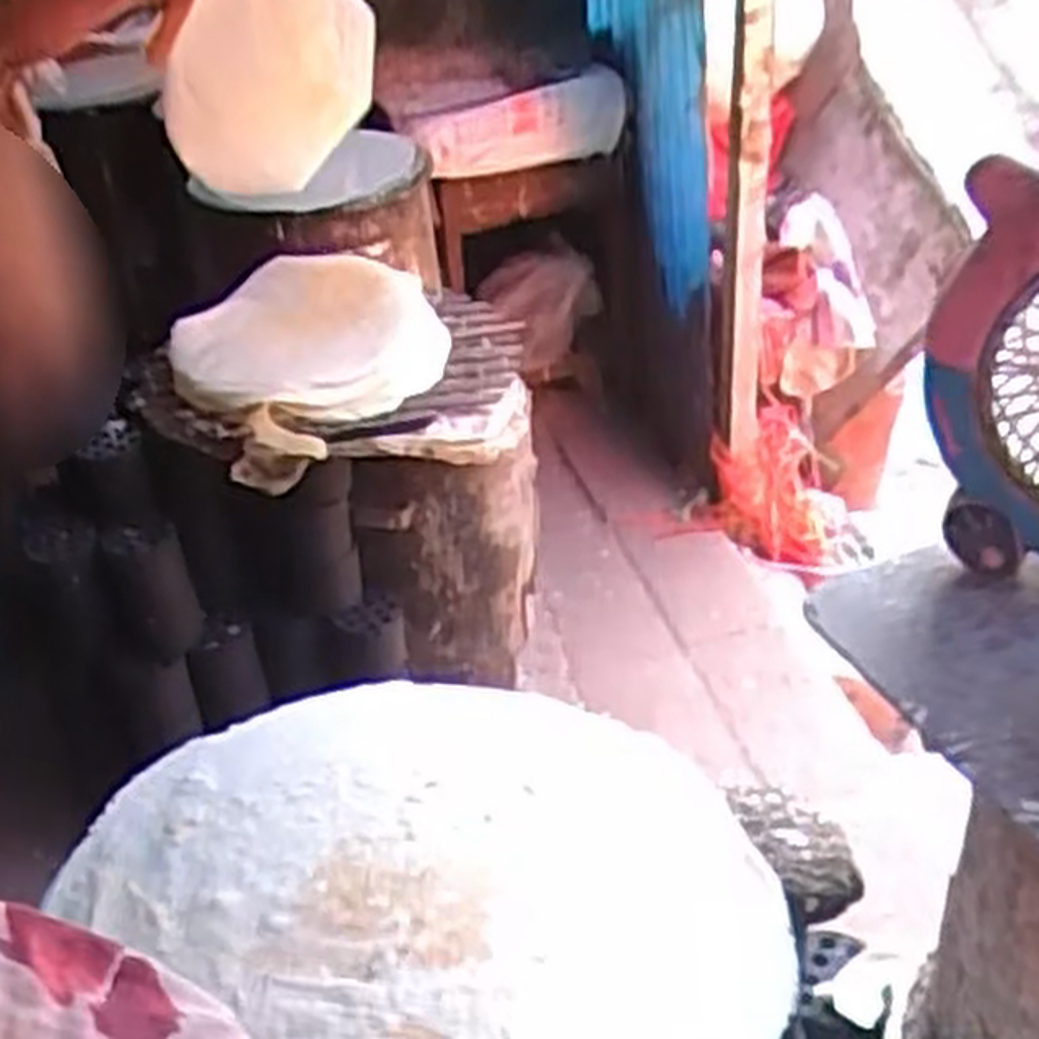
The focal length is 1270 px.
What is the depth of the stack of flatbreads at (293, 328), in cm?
168.5
